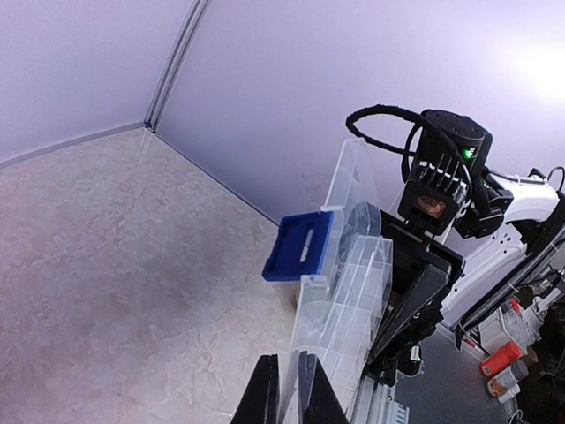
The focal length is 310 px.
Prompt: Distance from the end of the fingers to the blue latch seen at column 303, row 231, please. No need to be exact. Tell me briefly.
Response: That's about 5 cm.

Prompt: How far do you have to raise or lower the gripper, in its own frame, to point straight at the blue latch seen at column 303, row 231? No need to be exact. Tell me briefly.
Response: You'd move 4 cm up.

